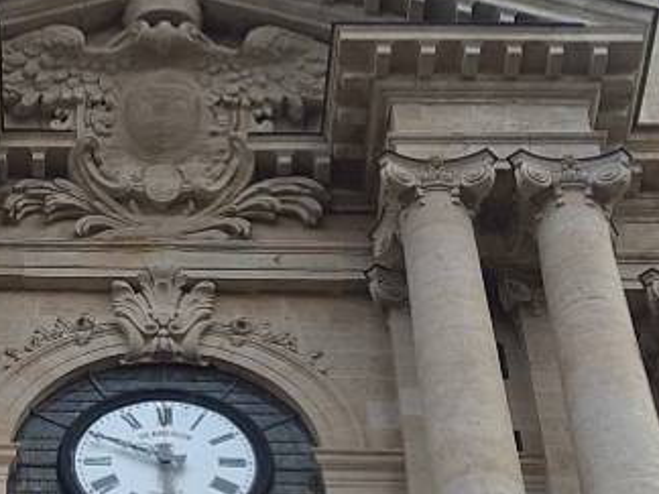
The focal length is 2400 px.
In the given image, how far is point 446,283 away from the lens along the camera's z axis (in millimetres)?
21197

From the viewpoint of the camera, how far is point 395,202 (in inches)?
881

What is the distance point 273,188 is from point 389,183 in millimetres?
1904

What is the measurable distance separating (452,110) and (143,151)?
3198 millimetres

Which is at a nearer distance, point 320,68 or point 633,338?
point 633,338

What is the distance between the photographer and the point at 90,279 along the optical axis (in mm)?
23077

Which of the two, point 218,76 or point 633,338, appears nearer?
point 633,338

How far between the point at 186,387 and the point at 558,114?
174 inches

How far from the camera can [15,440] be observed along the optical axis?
2167 centimetres

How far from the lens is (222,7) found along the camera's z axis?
2512 centimetres

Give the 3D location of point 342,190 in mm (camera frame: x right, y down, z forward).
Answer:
(134, -569, 24063)

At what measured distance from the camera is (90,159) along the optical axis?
2398 centimetres

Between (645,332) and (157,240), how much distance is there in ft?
15.8

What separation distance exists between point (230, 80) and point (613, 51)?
4019 millimetres

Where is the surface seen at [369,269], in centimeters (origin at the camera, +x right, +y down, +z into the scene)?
(38, 21, 2305)

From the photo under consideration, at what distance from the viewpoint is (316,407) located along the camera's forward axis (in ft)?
72.6

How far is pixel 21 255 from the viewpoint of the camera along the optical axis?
2321 centimetres

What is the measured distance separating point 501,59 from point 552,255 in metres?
2.54

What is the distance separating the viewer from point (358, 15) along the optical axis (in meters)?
24.6

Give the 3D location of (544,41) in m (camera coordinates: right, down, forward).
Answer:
(2.07, -1.99, 23.16)
